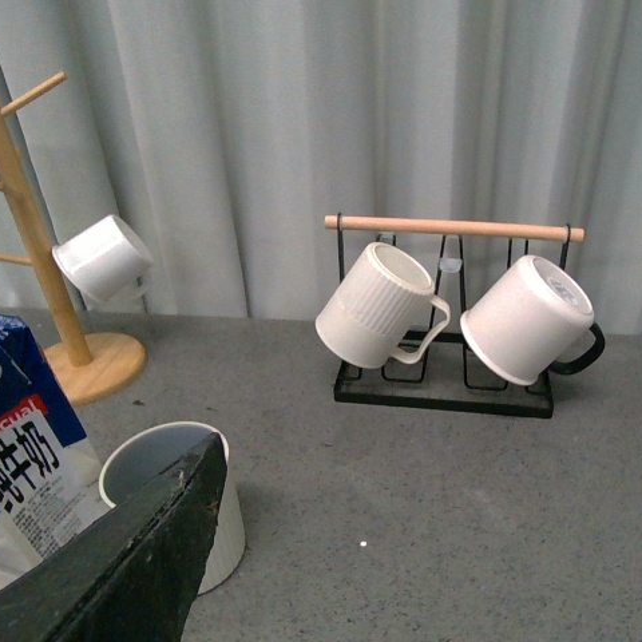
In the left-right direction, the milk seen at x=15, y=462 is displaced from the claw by 8.4 in to the left.
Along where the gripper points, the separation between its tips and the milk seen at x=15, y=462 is 5.3 in.
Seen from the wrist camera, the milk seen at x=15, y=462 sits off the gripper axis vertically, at 5.4 in down.
